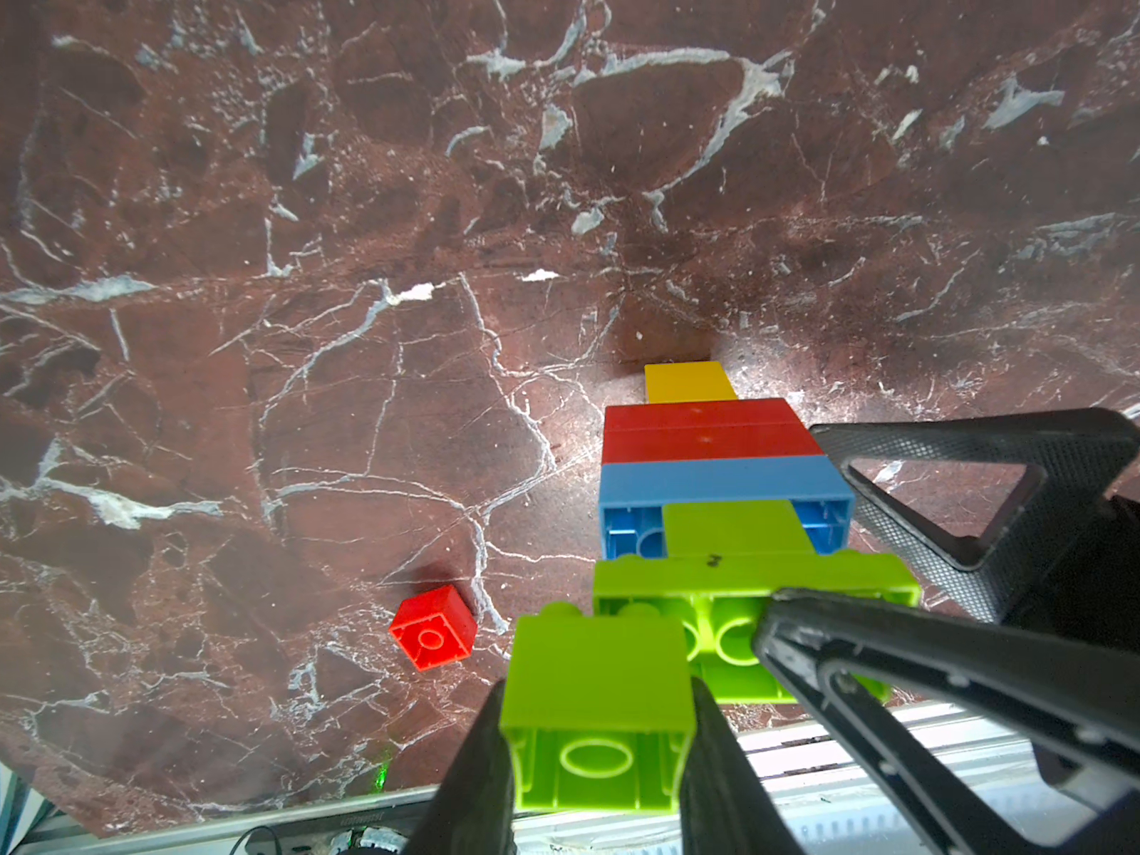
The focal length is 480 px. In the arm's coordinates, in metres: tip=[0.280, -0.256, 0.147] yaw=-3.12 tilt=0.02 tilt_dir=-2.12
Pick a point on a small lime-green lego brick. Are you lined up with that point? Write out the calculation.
Small lime-green lego brick: at (595, 710)
Where the gripper would land: (599, 698)
Error right in the image ≈ -0.001 m
Error up in the image ≈ 0.014 m, ignoring height (the point only appears below the landing spot because of the viewpoint)
Image right, in the arm's axes = (cos(yaw), sin(yaw)) = (cos(-3.12), sin(-3.12)) = (-1.000, -0.022)
Image up, in the arm's axes = (-sin(yaw), cos(yaw)) = (0.022, -1.000)
Move = error right × image right + error up × image up = -0.001 × (-1.000, -0.022) + 0.014 × (0.022, -1.000) = (0.001, -0.014) m
Goal = tip + move = (0.280, -0.256) + (0.001, -0.014) = (0.281, -0.270) m
Length of the move = √(0.001² + (-0.014)²) = 0.014 m
Lined up (within 0.02 m)? 0.014 < 0.02, so yes
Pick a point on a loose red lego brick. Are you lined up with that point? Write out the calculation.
Loose red lego brick: at (430, 636)
Where the gripper would land: (599, 698)
Error right in the image ≈ -0.090 m
Error up in the image ≈ -0.118 m, ignoring height (the point only appears above the landing spot because of the viewpoint)
Image right, in the arm's axes = (cos(yaw), sin(yaw)) = (cos(-3.12), sin(-3.12)) = (-1.000, -0.022)
Image up, in the arm's axes = (-sin(yaw), cos(yaw)) = (0.022, -1.000)
Move = error right × image right + error up × image up = -0.090 × (-1.000, -0.022) + (-0.118) × (0.022, -1.000) = (0.087, 0.120) m
Goal = tip + move = (0.280, -0.256) + (0.087, 0.120) = (0.367, -0.136) m
Length of the move = √(0.087² + 0.120²) = 0.148 m
Lined up (within 0.02 m)? 0.148 ≥ 0.02, so no
